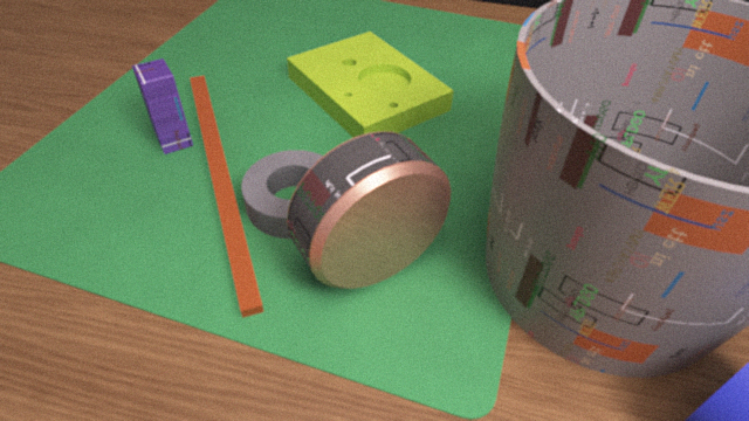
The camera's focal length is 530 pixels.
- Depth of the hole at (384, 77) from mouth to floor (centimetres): 0.8
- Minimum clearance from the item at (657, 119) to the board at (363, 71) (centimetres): 10.2
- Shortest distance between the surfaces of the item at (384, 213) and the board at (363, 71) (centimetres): 7.9
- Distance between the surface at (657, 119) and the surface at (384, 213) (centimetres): 17.8
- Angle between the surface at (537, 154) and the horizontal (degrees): 87
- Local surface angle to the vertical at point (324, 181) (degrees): 53
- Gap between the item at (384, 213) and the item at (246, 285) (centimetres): 3.1
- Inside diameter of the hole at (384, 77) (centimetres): 4.2
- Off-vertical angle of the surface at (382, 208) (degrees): 0
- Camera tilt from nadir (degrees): 44
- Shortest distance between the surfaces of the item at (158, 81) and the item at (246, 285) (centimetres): 0.8
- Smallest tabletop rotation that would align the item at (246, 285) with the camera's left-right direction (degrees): 70
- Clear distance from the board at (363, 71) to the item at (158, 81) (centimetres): 10.0
